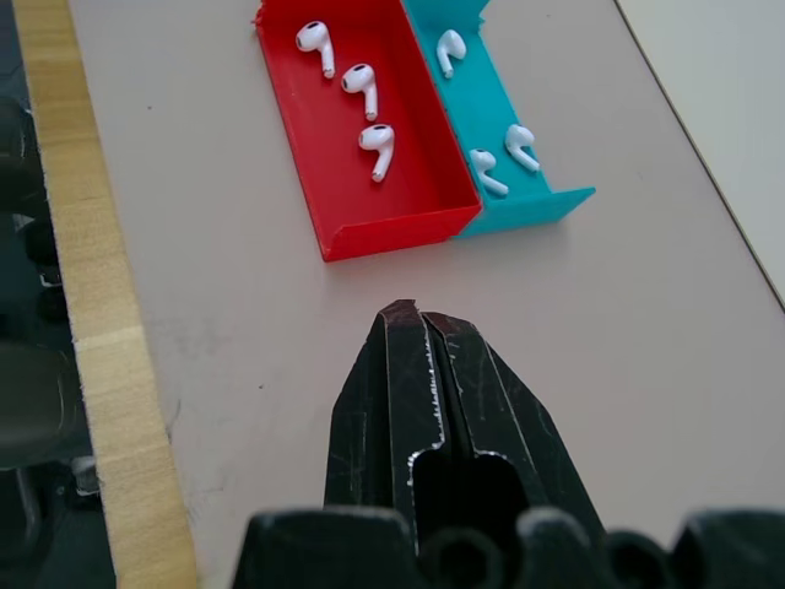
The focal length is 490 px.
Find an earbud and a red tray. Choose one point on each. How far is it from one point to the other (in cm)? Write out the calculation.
Earbud: at (377, 138), depth ~ 25.0 cm
Red tray: at (426, 199), depth ~ 25.7 cm
Gap in the image plane ~ 4.0 cm
Depth gap = 25.7 - 25.0 = 0.7 cm
Distance = sqrt(gap in the image plane**2 + depth gap**2) = sqrt(4.0**2 + 0.7**2) = 4.1 cm
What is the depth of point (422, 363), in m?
0.070
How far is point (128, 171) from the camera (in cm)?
21.8
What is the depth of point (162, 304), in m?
0.201
